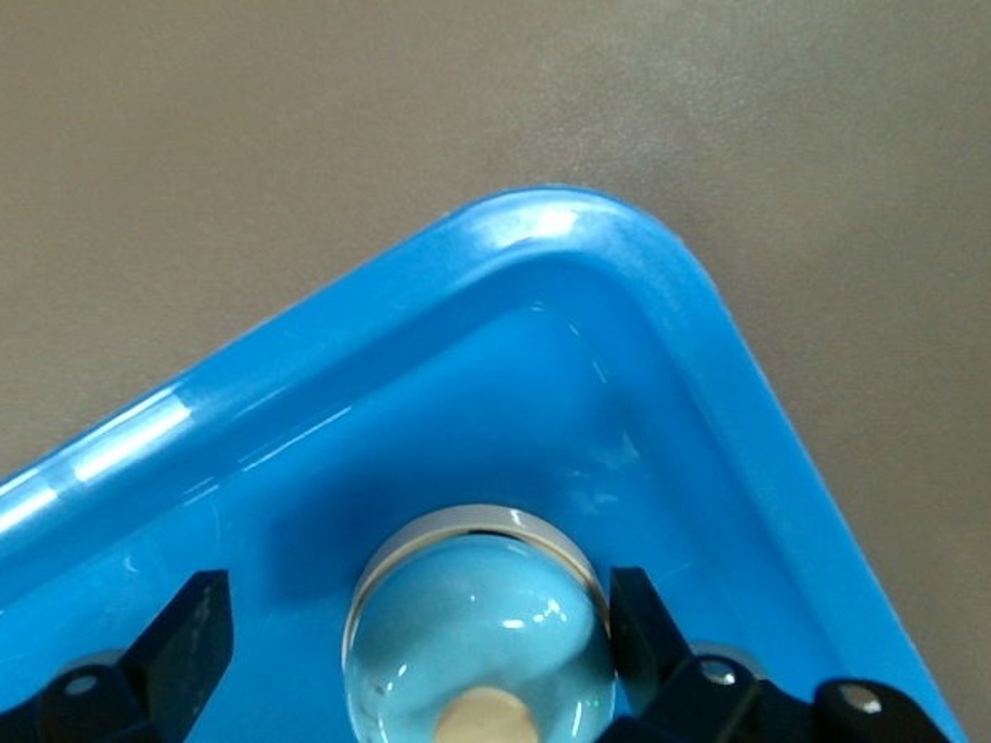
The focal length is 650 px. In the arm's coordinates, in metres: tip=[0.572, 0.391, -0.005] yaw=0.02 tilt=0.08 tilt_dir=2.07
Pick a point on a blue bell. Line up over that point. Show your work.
Blue bell: pixel (483, 635)
Where the gripper would land: (419, 580)
Offset right in the image ≈ 0.016 m
Offset up in the image ≈ 0.006 m, after correcting for the viewing angle (in raw pixels, the point is below the landing spot)
Image right, in the arm's axes = (cos(yaw), sin(yaw)) = (cos(0.02), sin(0.02)) = (1.000, 0.020)
Image up, in the arm's axes = (-sin(yaw), cos(yaw)) = (-0.020, 1.000)
Move = offset right · image right + offset up · image up = 0.016 · (1.000, 0.020) + 0.006 · (-0.020, 1.000) = (0.016, 0.006) m
New position = tip + move = (0.572, 0.391) + (0.016, 0.006) = (0.588, 0.397) m
Length of the move = √(0.016² + 0.006²) = 0.017 m
Lined up before the move (within 0.02 m)? 0.017 < 0.02, so yes
